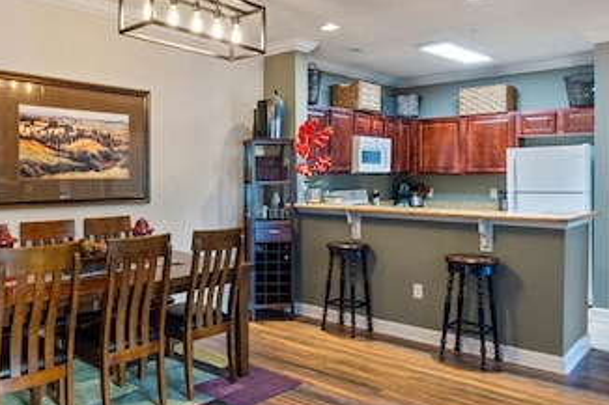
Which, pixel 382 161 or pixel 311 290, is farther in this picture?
pixel 382 161

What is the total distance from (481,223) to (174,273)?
232 cm

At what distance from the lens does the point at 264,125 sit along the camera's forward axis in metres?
5.30

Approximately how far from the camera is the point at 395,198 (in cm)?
809

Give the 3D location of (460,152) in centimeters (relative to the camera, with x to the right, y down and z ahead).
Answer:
(187, -65, 738)

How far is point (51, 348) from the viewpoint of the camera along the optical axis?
2.51m

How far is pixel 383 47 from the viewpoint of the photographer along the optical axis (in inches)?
232

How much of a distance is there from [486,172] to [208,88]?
3.84m

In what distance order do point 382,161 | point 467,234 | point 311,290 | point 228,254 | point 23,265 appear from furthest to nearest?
point 382,161 → point 311,290 → point 467,234 → point 228,254 → point 23,265

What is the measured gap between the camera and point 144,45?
433cm

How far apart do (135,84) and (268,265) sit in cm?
210

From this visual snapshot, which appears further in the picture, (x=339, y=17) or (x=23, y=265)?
(x=339, y=17)

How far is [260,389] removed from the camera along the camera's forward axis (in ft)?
11.5

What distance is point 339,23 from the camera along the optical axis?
489 cm

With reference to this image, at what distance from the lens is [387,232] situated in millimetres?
4877

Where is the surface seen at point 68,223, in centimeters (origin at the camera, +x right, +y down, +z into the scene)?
(-166, 15, 365)

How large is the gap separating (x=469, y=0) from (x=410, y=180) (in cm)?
382

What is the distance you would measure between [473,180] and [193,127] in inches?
164

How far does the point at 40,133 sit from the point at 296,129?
8.56 feet

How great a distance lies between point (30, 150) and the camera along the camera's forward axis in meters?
3.49

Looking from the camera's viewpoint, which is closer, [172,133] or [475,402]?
[475,402]

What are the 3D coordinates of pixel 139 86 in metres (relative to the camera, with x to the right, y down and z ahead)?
(-1.35, -0.95, 4.29)

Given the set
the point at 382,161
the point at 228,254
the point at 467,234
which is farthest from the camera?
the point at 382,161
